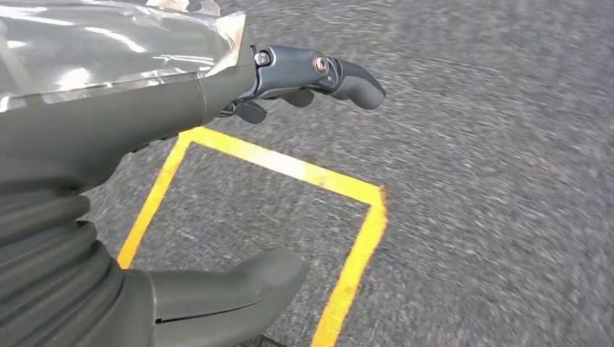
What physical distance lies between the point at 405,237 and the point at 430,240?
3.1 centimetres

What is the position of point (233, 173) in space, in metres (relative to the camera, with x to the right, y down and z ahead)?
(-0.105, -0.004, 0.441)

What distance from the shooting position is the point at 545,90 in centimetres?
42.4

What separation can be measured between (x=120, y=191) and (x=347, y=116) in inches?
13.56

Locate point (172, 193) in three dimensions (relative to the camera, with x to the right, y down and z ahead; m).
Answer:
(-0.192, 0.024, 0.442)

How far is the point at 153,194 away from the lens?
44.1 cm

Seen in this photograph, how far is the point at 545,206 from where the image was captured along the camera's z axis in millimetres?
387

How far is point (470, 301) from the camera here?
0.372 m

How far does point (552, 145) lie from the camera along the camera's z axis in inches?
15.90

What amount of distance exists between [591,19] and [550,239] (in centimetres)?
32.7

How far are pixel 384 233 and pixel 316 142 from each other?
15.4 cm

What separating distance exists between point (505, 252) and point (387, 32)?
351 millimetres

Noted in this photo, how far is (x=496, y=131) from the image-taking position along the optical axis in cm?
42.1

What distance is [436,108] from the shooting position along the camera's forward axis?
43.9cm

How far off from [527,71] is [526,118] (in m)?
0.072

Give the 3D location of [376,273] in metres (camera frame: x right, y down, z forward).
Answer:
(0.085, 0.122, 0.391)

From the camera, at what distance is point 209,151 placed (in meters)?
0.452

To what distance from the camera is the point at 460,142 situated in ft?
1.389
